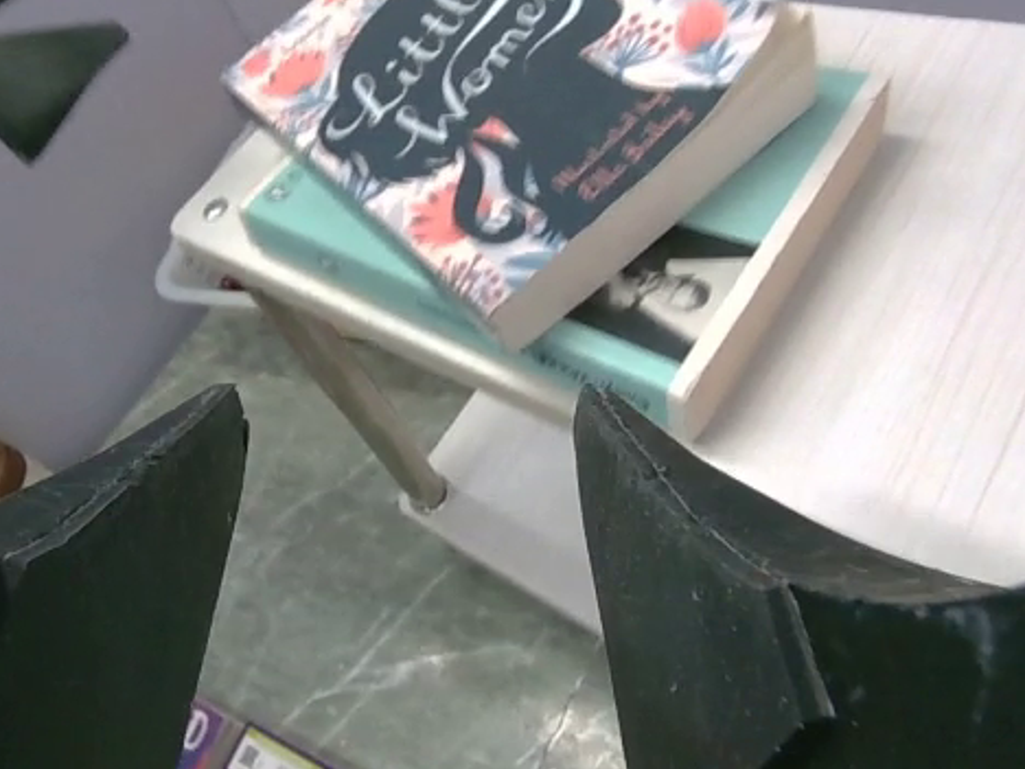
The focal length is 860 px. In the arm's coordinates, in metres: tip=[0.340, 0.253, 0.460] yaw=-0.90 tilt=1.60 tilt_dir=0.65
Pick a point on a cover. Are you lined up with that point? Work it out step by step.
Cover: pixel (511, 58)
Going straight down, the gripper lands at: (560, 623)
Gap right in the picture ≈ 0.014 m, after correcting for the viewing angle (in raw pixels, the point is left of the landing spot)
Gap up in the picture ≈ 0.169 m
Picture right, in the arm's axes = (cos(yaw), sin(yaw)) = (cos(-0.90), sin(-0.90)) = (0.622, -0.783)
Picture up, in the arm's axes = (-sin(yaw), cos(yaw)) = (0.783, 0.622)
Move = gap right · picture right + gap up · picture up = 0.014 · (0.622, -0.783) + 0.169 · (0.783, 0.622) = (0.141, 0.094) m
Goal = tip + move = (0.340, 0.253) + (0.141, 0.094) = (0.481, 0.347) m
Length of the move = √(0.141² + 0.094²) = 0.169 m
Lined up (within 0.02 m)? 0.169 ≥ 0.02, so no
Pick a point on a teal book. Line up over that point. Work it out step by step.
Teal book: pixel (666, 336)
Going straight down, the gripper lands at: (560, 623)
Gap right in the picture ≈ 0.042 m
Gap up in the picture ≈ 0.065 m
Picture right, in the arm's axes = (cos(yaw), sin(yaw)) = (cos(-0.90), sin(-0.90)) = (0.622, -0.783)
Picture up, in the arm's axes = (-sin(yaw), cos(yaw)) = (0.783, 0.622)
Move = gap right · picture right + gap up · picture up = 0.042 · (0.622, -0.783) + 0.065 · (0.783, 0.622) = (0.077, 0.008) m
Goal = tip + move = (0.340, 0.253) + (0.077, 0.008) = (0.417, 0.261) m
Length of the move = √(0.077² + 0.008²) = 0.077 m
Already lined up (within 0.02 m)? 0.077 ≥ 0.02, so no
